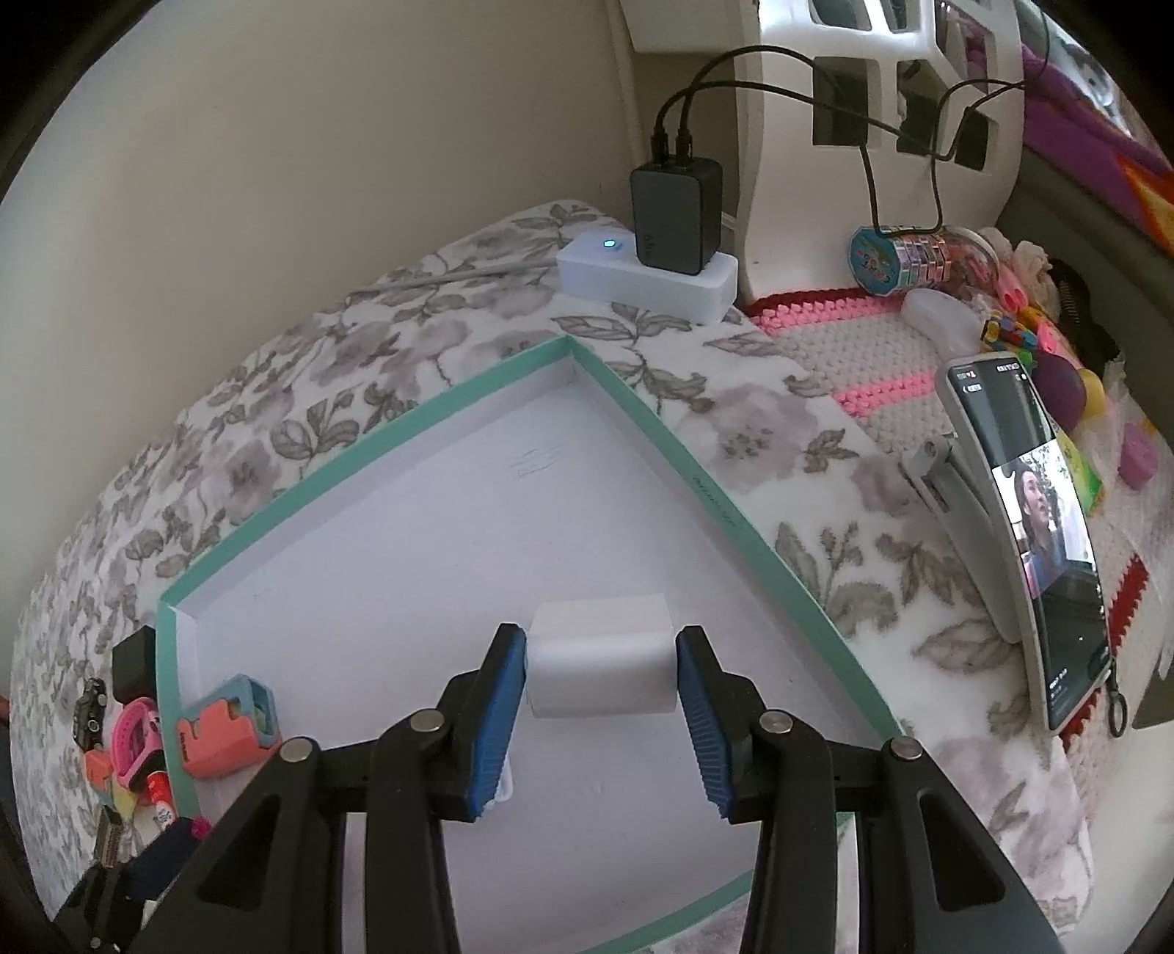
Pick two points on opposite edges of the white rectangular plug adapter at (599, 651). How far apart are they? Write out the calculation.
True size ≈ 3.4 cm
Edges: (597, 599), (603, 716)
Size in pixels = √((603 - 597)² + (716 - 599)²) = 117 px
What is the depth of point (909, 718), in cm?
12.9
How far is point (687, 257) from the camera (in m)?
0.22
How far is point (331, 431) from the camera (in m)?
0.25
